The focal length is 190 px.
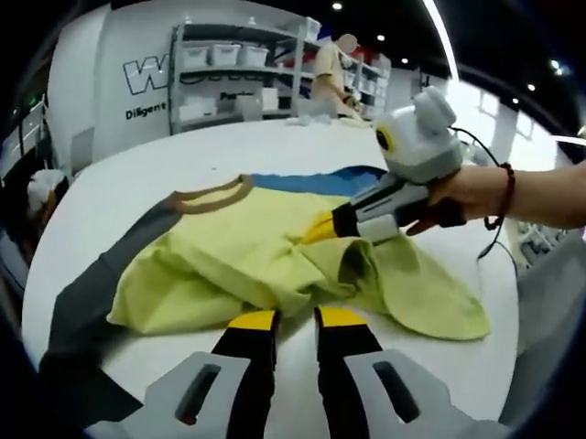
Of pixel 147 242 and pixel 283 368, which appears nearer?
pixel 283 368

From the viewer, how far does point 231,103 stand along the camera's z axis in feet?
7.323

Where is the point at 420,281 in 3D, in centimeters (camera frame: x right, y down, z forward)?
(13.1, 6.6, 16.9)

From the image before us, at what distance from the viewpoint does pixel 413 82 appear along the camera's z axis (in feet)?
4.659

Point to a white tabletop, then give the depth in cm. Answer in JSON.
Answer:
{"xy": [275, 146], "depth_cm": 52.3}

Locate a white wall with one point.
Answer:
(128, 54)

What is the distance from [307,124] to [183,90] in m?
1.954

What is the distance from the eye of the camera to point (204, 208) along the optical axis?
0.776 ft

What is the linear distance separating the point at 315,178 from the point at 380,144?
0.188 m

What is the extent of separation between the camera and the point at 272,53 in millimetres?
2149

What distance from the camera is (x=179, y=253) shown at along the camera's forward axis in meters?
0.120

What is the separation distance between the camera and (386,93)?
3.875 metres

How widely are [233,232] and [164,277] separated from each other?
9.8cm

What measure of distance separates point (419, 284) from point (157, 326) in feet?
0.813

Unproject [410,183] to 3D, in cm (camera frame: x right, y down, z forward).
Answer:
(9.9, -3.2, 14.7)

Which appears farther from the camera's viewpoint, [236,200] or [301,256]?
[236,200]

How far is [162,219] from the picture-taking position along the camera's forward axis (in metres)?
0.209

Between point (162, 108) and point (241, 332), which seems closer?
point (241, 332)

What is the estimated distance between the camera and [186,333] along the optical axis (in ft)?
0.370
